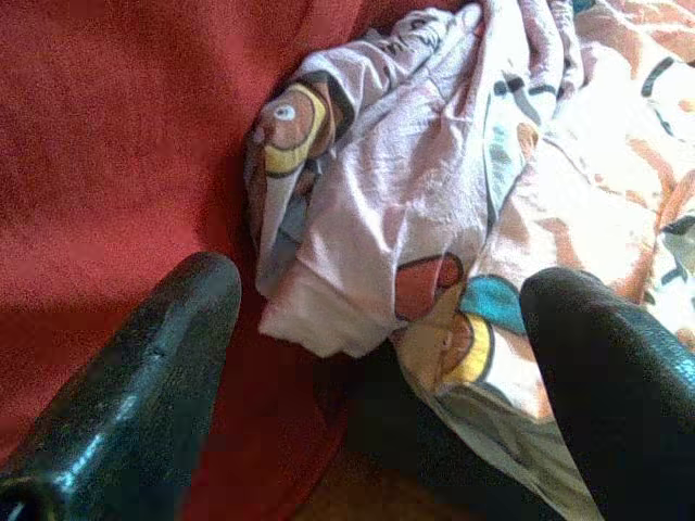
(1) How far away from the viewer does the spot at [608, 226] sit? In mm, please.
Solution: 304 millimeters
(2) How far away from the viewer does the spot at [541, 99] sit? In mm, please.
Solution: 348 millimeters
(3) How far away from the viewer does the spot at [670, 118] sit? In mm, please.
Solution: 428 millimeters
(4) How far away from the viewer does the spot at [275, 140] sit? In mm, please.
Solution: 235 millimeters
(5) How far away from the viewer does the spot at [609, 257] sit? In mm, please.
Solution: 281 millimeters
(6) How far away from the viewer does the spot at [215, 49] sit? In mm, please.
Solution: 160 millimeters
